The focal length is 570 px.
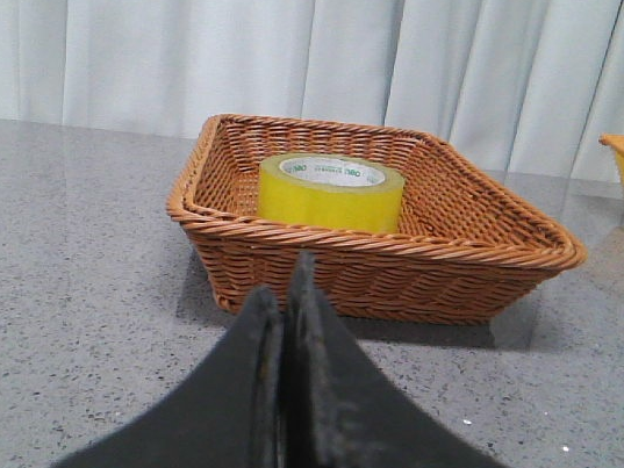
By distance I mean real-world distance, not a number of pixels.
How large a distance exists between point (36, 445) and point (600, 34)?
0.806 m

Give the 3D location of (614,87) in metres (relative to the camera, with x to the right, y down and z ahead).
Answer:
(0.416, -0.202, 0.797)

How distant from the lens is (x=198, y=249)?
31.5 centimetres

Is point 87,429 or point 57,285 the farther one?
point 57,285

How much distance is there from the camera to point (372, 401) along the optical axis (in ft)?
0.238

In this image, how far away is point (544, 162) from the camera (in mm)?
830

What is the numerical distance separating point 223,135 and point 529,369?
36.9 cm

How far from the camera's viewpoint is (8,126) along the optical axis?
71.6 cm

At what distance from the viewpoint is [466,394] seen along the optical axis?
0.986ft

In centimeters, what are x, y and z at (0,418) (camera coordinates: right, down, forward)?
(-13.0, 7.7, 24.0)

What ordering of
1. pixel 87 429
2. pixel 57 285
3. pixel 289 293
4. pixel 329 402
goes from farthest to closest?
1. pixel 57 285
2. pixel 87 429
3. pixel 289 293
4. pixel 329 402

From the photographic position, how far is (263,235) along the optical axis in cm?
29.2

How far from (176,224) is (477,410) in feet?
0.913

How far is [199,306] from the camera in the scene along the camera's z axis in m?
0.348

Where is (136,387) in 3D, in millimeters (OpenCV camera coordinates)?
(-82, 71, 270)

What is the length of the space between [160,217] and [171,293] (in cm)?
13.7

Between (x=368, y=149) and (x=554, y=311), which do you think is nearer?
(x=554, y=311)

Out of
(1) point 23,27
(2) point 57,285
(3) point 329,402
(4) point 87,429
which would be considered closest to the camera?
(3) point 329,402

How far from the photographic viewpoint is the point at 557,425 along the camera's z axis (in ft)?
0.939

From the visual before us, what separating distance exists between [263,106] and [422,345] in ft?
1.660

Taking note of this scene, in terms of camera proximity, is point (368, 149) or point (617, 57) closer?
point (368, 149)

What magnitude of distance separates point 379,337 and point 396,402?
0.272 metres

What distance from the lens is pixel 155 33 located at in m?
0.717
